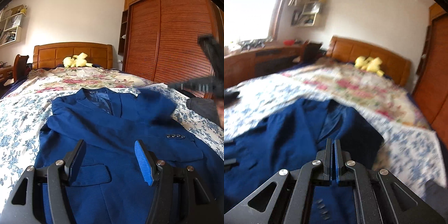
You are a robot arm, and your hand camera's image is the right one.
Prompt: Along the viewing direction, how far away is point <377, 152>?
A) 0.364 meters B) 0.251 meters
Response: A

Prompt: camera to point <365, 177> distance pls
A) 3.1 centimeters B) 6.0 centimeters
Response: B

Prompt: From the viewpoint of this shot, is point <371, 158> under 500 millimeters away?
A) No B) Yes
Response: B

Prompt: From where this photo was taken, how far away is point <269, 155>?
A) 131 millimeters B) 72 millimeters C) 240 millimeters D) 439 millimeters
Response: C

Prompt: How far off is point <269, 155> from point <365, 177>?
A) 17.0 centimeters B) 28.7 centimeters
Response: B

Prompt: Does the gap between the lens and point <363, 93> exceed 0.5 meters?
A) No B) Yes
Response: B

